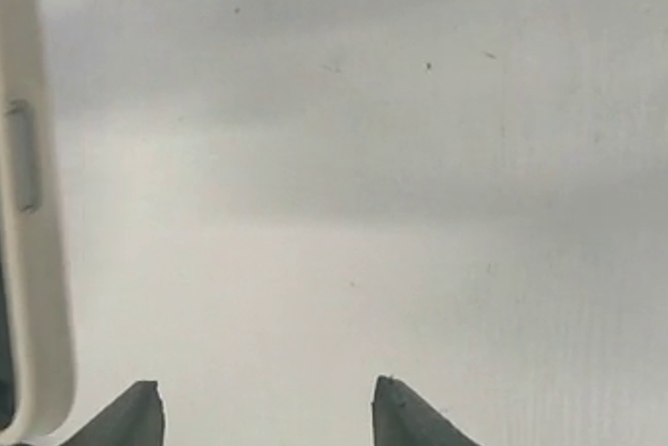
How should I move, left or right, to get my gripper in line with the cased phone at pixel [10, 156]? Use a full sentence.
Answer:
The side of the gripper that the cased phone at pixel [10, 156] is on is the left.
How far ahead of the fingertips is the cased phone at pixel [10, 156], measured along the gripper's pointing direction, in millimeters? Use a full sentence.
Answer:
The gripper's remaining advance to be level with the cased phone at pixel [10, 156] is 21 mm.
